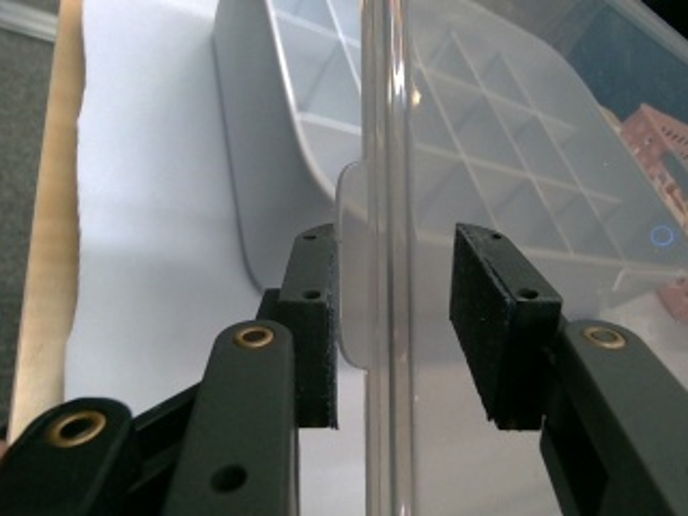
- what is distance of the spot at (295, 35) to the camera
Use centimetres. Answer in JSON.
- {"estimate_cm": 26.2}
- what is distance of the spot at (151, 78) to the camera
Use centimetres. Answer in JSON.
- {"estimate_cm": 26.1}
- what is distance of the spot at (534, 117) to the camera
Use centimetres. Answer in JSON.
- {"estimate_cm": 20.9}
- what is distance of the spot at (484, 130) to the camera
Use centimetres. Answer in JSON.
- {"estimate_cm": 19.0}
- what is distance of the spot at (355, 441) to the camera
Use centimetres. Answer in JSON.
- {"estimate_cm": 20.3}
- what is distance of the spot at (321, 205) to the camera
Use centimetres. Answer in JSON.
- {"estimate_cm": 16.8}
